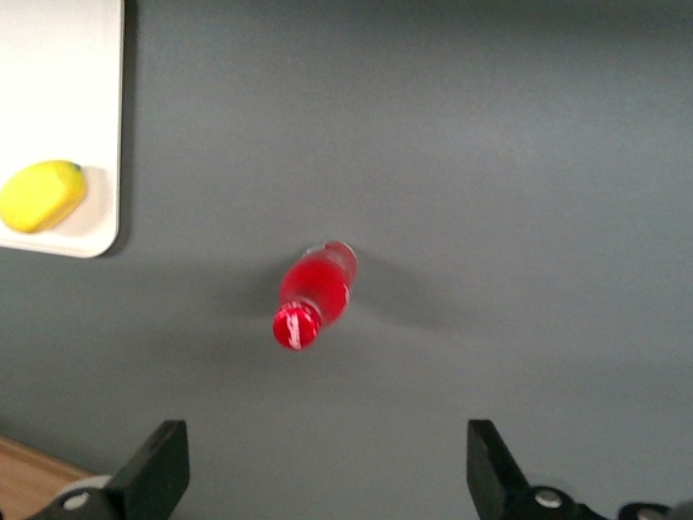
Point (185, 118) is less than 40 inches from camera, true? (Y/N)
Y
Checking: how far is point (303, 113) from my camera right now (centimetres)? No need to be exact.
approx. 43 centimetres
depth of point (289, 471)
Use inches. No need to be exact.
approx. 20 inches
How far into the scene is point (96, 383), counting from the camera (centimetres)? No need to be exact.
approx. 49 centimetres
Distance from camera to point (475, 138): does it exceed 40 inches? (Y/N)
N
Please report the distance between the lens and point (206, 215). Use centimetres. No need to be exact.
approx. 45 centimetres
